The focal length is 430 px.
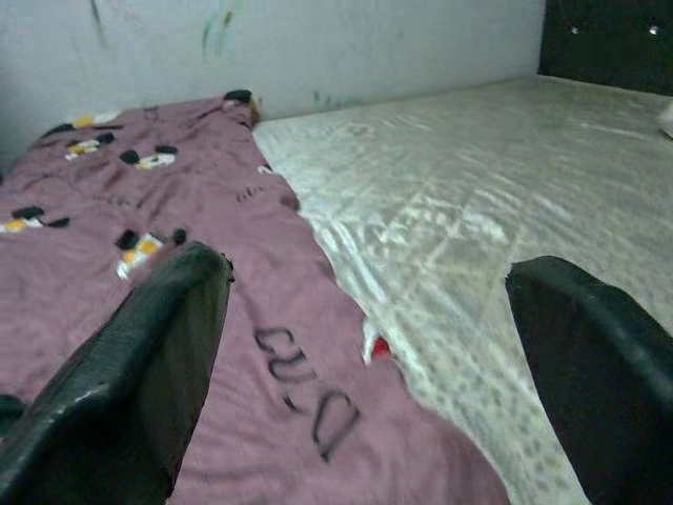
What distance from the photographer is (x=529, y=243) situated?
599 mm

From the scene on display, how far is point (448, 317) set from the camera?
0.485m

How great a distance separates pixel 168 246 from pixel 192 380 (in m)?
0.625

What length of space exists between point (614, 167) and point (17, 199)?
1.191 m

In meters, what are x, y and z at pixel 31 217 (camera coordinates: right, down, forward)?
(-0.583, -0.059, 0.811)

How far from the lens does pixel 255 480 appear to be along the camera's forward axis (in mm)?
306

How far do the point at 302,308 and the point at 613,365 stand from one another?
416 mm

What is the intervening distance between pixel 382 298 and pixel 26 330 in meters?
0.437

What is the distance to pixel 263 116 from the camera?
139.5cm

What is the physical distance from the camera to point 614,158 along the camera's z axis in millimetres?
843

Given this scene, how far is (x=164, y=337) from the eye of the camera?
0.218 feet

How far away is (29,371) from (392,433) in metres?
0.401

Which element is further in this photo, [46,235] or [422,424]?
[46,235]

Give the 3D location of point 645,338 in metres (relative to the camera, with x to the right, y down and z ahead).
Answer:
(0.046, 0.014, 0.064)

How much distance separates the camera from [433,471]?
259mm

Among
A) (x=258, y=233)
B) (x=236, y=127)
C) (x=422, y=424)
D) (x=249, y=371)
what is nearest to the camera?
(x=422, y=424)

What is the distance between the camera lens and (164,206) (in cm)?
80.2

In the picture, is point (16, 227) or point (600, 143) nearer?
point (16, 227)

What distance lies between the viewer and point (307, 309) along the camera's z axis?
46.9 centimetres

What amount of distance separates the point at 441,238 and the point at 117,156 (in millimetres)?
823

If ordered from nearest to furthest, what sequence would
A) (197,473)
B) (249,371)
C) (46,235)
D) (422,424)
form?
(422,424)
(197,473)
(249,371)
(46,235)

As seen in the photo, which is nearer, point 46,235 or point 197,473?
point 197,473

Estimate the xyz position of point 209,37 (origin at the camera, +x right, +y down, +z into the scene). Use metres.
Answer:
(-0.376, -0.624, 1.259)
